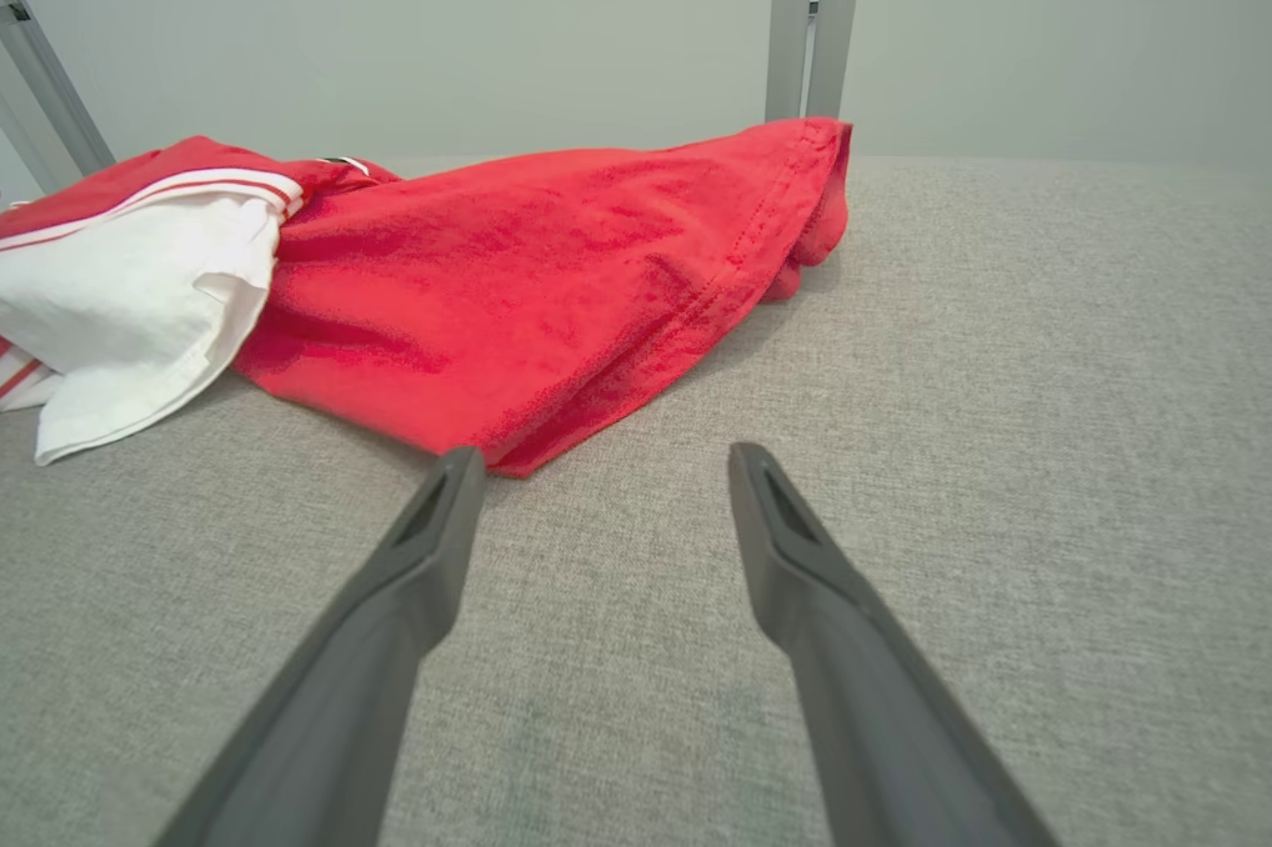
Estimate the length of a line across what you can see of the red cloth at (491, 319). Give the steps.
Real span ≈ 22.4 cm
Opposite edges: (238, 354), (798, 279)
Span in pixels = √((798 - 238)² + (354 - 279)²) = 565 px
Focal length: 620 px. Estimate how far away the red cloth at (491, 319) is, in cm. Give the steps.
Depth = focal length × real span / span in pixels = 620 × 22.4 / 565 = 24.6 cm
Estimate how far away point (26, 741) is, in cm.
16.4
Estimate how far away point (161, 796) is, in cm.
15.0
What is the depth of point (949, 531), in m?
0.16
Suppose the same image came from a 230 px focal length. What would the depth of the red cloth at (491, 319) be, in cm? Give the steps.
Depth = focal length × real span / span in pixels = 230 × 22.4 / 565 = 9.1 cm
